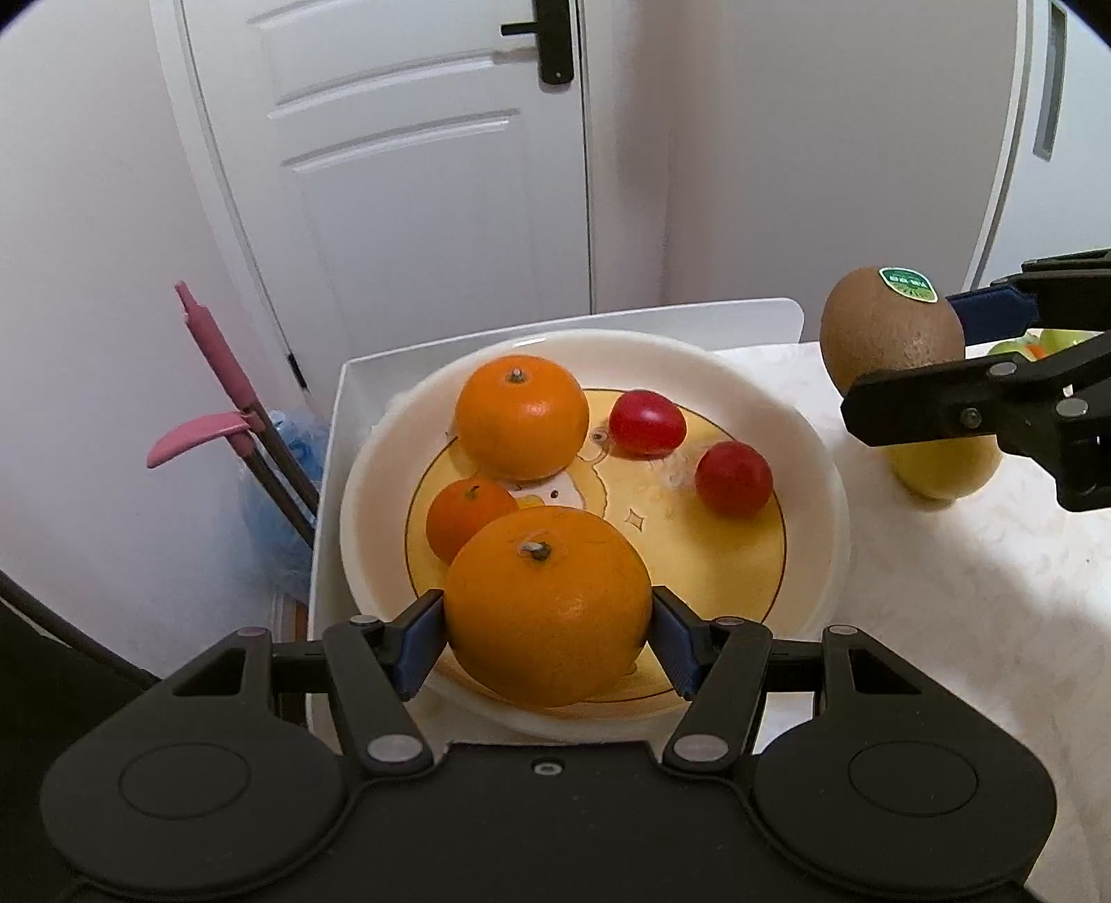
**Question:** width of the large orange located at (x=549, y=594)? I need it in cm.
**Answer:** 5.4 centimeters

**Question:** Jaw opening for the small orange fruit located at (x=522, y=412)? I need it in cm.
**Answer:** 5.8 centimeters

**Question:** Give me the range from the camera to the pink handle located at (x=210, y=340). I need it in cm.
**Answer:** 30.9 centimeters

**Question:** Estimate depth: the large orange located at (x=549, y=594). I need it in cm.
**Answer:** 12.3 centimeters

